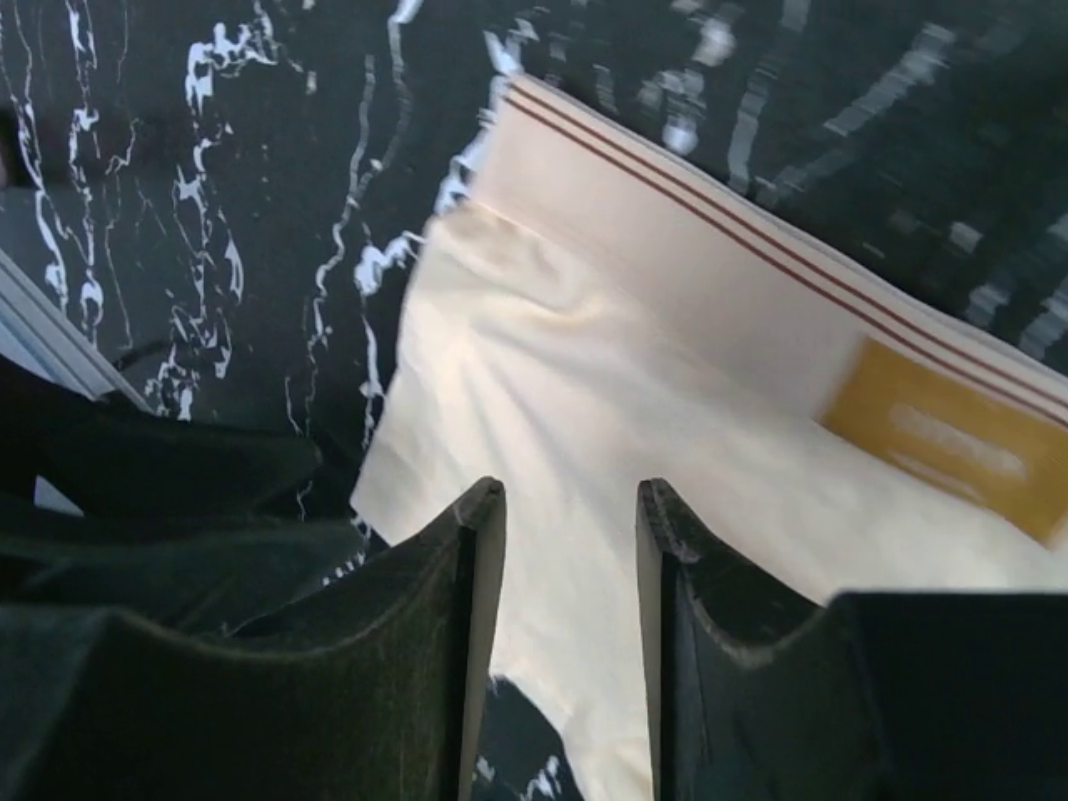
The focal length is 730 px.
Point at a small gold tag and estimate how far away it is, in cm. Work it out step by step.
Location: (995, 454)
Edges: (939, 488), (988, 396)
Span in the image = √((988 − 939)² + (488 − 396)²) = 104 px
True span ≈ 2.4 cm
Depth = focal length × true span / span in the image = 730 × 2.4 / 104 = 16.8 cm
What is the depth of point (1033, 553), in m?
0.159
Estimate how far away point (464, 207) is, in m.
0.221
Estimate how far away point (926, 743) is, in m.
0.031
